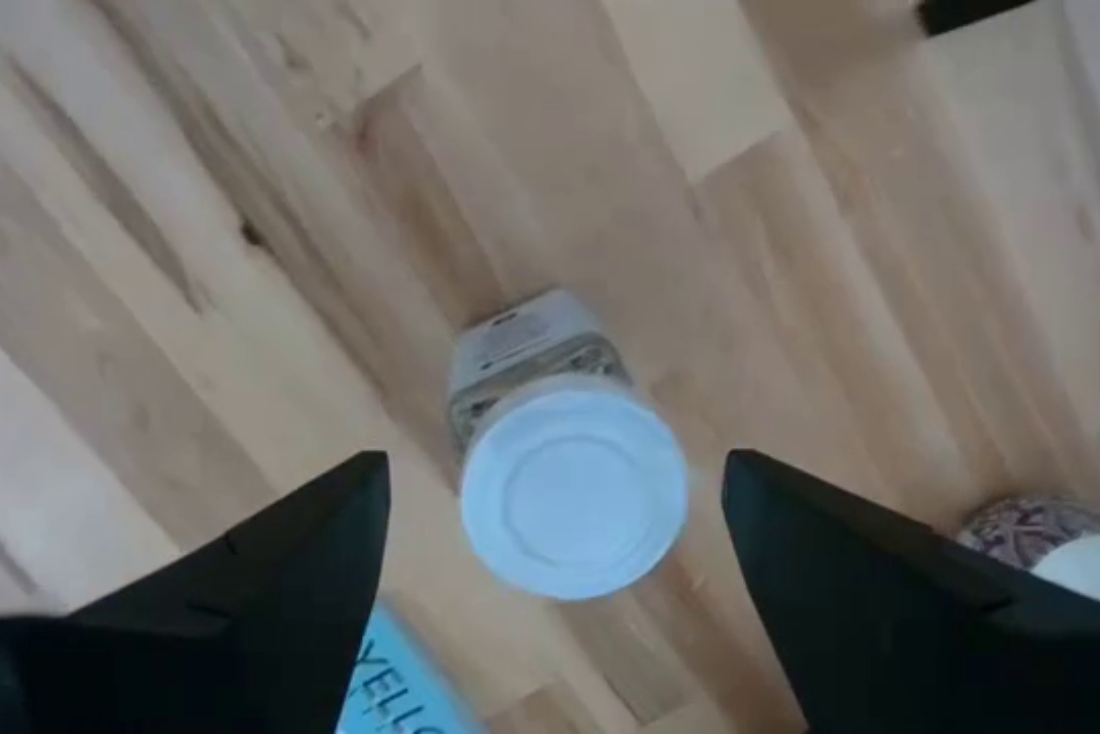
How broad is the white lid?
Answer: 4.4 cm
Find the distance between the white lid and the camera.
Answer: 12.8 cm
